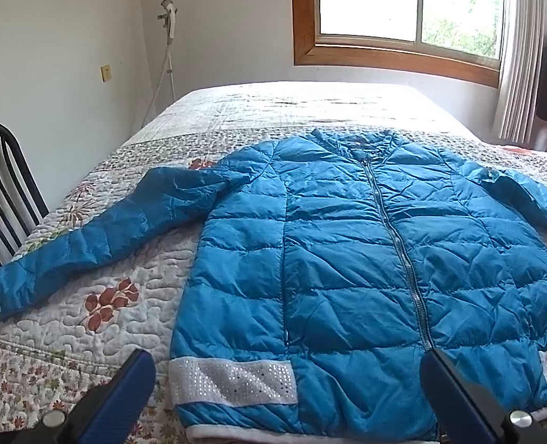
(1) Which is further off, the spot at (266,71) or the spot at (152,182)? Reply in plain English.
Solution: The more distant is the spot at (266,71).
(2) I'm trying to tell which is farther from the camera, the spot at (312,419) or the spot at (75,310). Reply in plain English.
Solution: My answer is the spot at (75,310).
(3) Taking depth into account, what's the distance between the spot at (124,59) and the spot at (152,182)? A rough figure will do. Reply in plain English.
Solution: Roughly 163 cm.
